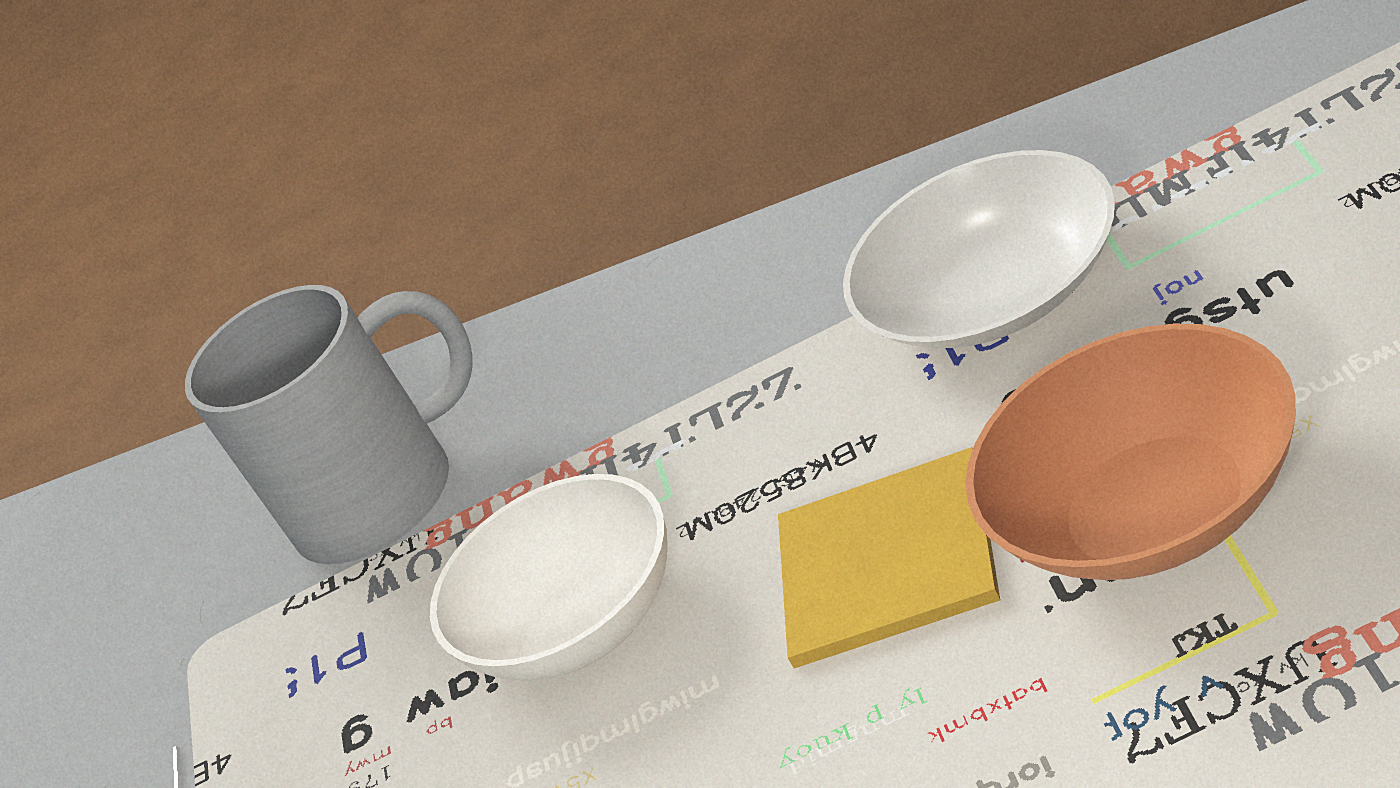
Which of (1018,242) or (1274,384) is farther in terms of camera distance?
(1018,242)

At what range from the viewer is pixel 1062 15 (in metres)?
2.56

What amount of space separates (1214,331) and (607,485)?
0.821 ft

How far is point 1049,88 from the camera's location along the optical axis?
2480 mm

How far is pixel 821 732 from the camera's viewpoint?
3.114 feet

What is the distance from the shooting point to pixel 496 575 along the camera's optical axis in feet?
3.51

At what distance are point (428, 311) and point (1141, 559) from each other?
1.229 ft

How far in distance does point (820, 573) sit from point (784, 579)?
0.01 meters

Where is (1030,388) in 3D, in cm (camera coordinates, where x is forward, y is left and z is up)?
(98.9, -12.3, 0.2)

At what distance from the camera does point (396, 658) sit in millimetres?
1084

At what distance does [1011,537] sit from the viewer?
0.95 metres

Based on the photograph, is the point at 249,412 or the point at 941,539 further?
the point at 249,412

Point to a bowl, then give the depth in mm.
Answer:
[980, 249], 1117 mm

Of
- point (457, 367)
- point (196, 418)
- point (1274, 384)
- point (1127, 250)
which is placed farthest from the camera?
point (196, 418)

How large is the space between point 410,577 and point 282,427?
8.4 cm

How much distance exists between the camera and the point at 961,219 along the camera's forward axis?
112.8cm

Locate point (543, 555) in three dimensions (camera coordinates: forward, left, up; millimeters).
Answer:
(1075, 63, -65)

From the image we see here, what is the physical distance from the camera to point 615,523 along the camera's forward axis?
1.06 metres
